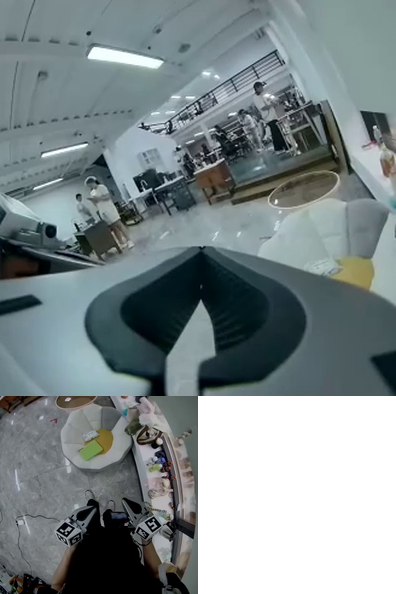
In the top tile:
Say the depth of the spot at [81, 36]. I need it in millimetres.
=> 1360 millimetres
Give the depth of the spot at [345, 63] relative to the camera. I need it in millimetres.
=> 960 millimetres
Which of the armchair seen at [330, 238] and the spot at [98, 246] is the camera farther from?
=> The spot at [98, 246]
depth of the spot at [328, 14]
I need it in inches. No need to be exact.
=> 28 inches
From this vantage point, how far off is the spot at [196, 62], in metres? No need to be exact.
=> 2.89 metres
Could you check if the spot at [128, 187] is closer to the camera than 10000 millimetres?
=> Yep
